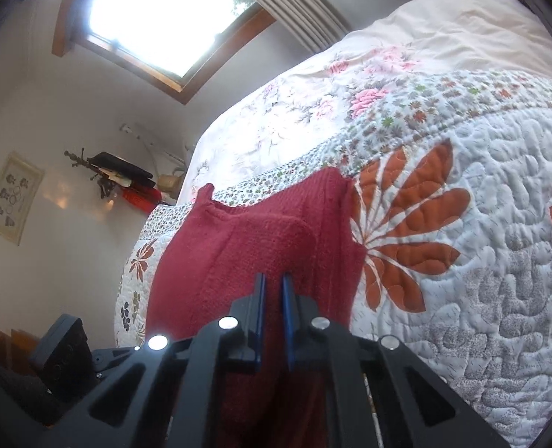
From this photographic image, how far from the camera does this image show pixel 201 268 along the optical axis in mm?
191

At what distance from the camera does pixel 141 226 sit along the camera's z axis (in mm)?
2389

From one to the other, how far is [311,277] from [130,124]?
303.3 cm

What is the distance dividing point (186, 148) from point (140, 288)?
8.003 feet

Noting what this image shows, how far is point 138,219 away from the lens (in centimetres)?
235.8

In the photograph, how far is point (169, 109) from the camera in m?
2.09

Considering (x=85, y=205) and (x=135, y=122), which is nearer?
(x=85, y=205)

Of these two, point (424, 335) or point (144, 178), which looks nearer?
point (424, 335)

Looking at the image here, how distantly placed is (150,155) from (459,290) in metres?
3.07

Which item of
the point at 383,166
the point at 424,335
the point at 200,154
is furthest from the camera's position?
the point at 200,154

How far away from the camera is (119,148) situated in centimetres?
211.5

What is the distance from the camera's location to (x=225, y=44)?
4.518 ft

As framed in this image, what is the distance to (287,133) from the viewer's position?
0.72 m

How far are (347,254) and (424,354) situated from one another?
11.2cm

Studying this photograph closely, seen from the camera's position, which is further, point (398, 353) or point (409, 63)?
point (409, 63)

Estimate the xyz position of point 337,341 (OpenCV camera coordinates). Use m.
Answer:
(0.022, 0.041, 0.069)

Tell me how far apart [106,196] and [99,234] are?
0.43m

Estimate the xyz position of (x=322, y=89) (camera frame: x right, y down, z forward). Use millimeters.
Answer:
(164, -476, 690)

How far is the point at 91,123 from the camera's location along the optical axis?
5.790ft

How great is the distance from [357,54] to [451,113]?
2.230ft

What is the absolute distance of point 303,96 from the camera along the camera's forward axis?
0.76 meters

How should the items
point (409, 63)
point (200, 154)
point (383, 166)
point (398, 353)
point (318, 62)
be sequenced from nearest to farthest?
point (398, 353) < point (383, 166) < point (409, 63) < point (318, 62) < point (200, 154)

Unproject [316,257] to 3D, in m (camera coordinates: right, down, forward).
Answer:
(0.029, 0.024, 0.160)
